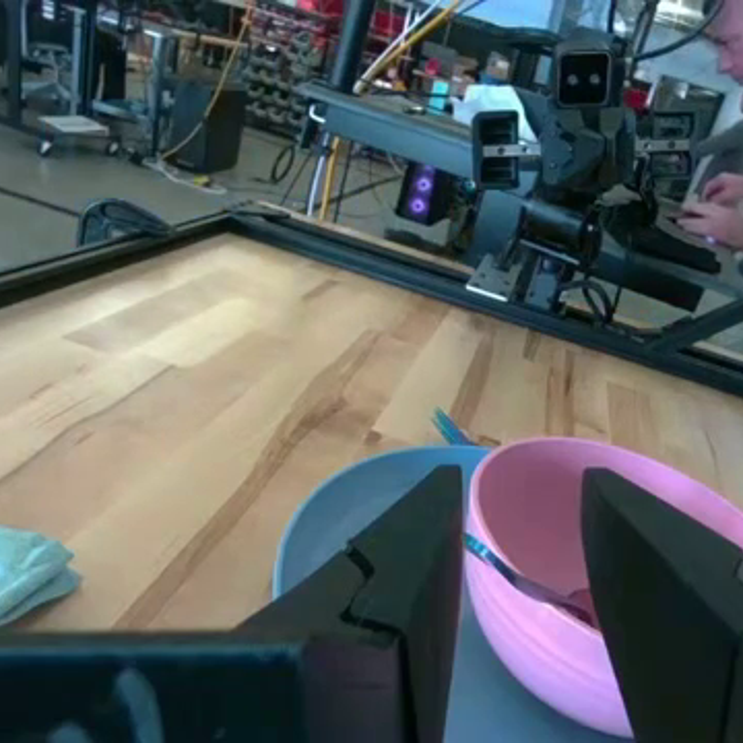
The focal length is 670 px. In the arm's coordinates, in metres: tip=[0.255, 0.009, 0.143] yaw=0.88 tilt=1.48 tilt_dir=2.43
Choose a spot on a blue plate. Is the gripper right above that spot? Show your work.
Blue plate: at (496, 713)
Going straight down, the gripper lands: below the picture
Gap right in the picture ≈ 0.053 m
Gap up in the picture ≈ 0.104 m
Picture right, in the arm's axes = (cos(yaw), sin(yaw)) = (cos(0.88), sin(0.88)) = (0.637, 0.771)
Picture up, in the arm's axes = (-sin(yaw), cos(yaw)) = (-0.771, 0.637)
Move = gap right × picture right + gap up × picture up = 0.053 × (0.637, 0.771) + 0.104 × (-0.771, 0.637) = (-0.046, 0.107) m
New position = tip + move = (0.255, 0.009) + (-0.046, 0.107) = (0.209, 0.116) m
Distance to move = √((-0.046)² + 0.107²) = 0.116 m
Lined up (within 0.02 m)? 0.116 ≥ 0.02, so no
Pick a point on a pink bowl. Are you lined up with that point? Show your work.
Pink bowl: at (547, 647)
Going straight down, the gripper lands: below the picture
Gap right in the picture ≈ 0.052 m
Gap up in the picture ≈ 0.085 m
Picture right, in the arm's axes = (cos(yaw), sin(yaw)) = (cos(0.88), sin(0.88)) = (0.637, 0.771)
Picture up, in the arm's axes = (-sin(yaw), cos(yaw)) = (-0.771, 0.637)
Move = gap right × picture right + gap up × picture up = 0.052 × (0.637, 0.771) + 0.085 × (-0.771, 0.637) = (-0.032, 0.094) m
New position = tip + move = (0.255, 0.009) + (-0.032, 0.094) = (0.223, 0.103) m
Distance to move = √((-0.032)² + 0.094²) = 0.099 m
Lined up (within 0.02 m)? 0.099 ≥ 0.02, so no
